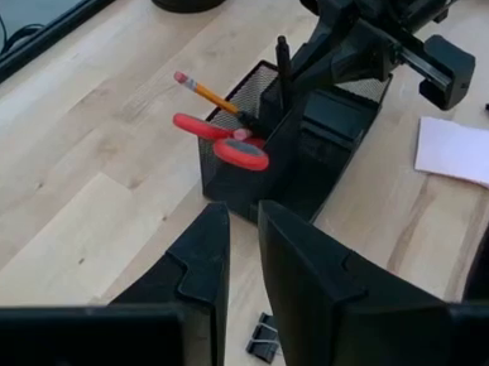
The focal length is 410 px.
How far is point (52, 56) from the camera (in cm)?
55.7
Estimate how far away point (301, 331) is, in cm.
7.3
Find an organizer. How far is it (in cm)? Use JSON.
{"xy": [316, 136], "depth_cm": 41.8}
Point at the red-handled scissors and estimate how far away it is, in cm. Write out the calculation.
Location: (238, 147)
Opposite edges: (174, 123), (268, 158)
Apparent span = √((268 − 174)² + (158 − 123)²) = 100 px
Actual span ≈ 6.6 cm
Depth = focal length × actual span ÷ apparent span = 410 × 6.6 ÷ 100 = 27.1 cm
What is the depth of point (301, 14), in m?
0.581
